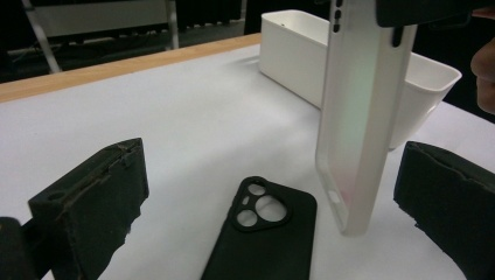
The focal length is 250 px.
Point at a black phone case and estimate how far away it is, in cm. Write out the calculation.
Position in the image: (263, 239)
Edges: (222, 227), (313, 237)
Size in pixels = sqrt((313 - 222)^2 + (237 - 227)^2) = 92 px
Physical size ≈ 7.7 cm
Depth = focal length * physical size / size in pixels = 250 * 7.7 / 92 = 20.9 cm
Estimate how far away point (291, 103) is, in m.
0.392
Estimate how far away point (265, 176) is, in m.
0.275
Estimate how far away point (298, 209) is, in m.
0.236
